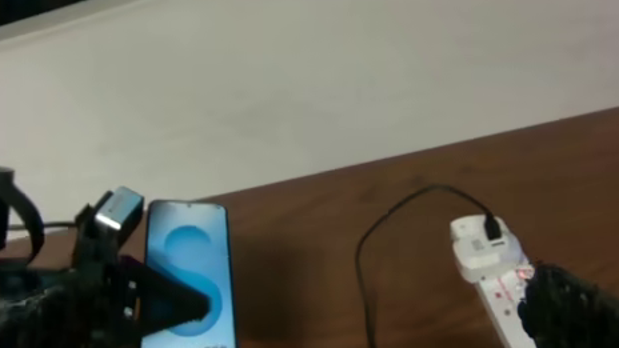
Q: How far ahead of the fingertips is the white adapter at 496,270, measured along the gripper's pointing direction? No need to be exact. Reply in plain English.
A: Moving straight along its axis, the tool tip reaches the level of the white adapter at 496,270 after 31cm.
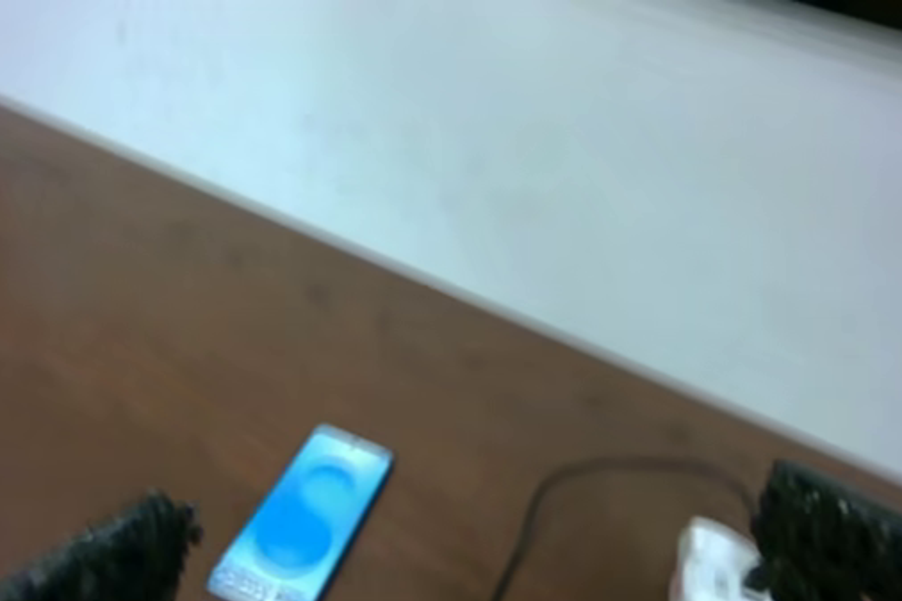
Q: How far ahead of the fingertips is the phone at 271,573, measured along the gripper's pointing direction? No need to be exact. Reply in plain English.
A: Moving straight along its axis, the tool tip reaches the level of the phone at 271,573 after 21cm.
